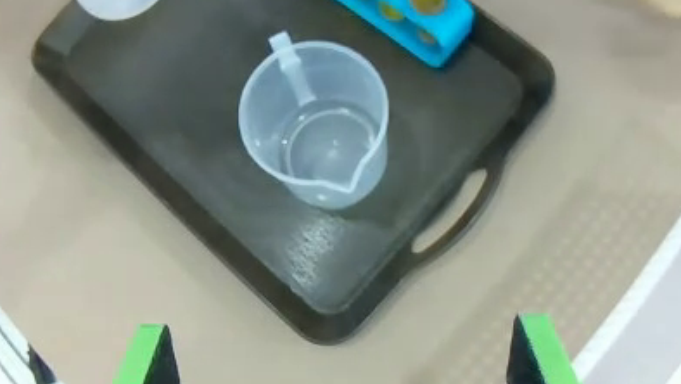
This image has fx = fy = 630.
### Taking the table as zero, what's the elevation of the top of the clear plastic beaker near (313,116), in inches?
4.4 inches.

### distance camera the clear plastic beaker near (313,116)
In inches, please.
19.9 inches.

